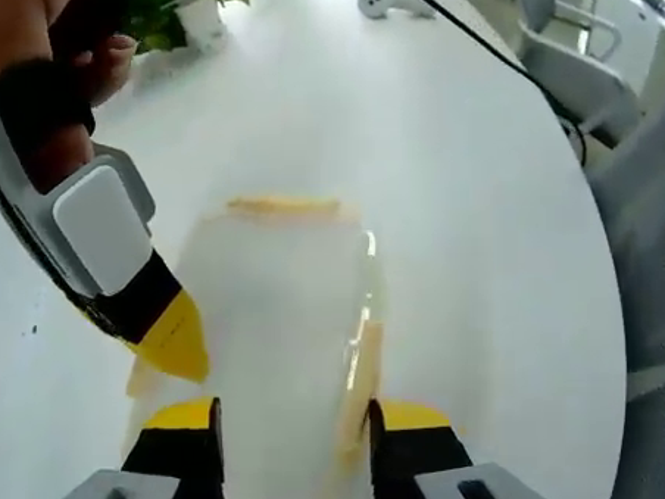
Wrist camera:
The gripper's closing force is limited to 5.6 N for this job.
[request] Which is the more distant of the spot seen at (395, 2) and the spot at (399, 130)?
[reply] Out of the spot seen at (395, 2) and the spot at (399, 130), the one further from the camera is the spot seen at (395, 2).
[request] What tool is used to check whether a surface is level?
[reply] A spirit level
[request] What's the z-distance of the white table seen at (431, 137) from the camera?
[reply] The z-distance from the camera to the white table seen at (431, 137) is 26.9 centimetres.
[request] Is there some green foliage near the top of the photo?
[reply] Yes, at the top left.
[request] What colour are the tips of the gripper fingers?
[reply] The tips of the gripper fingers are yellow.
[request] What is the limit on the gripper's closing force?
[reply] 5.6 N
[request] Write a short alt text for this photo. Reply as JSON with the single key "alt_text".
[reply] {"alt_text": "Wrist camera view of gripper fingers above a tabletop with strips of tape on it, and a hand at the left"}
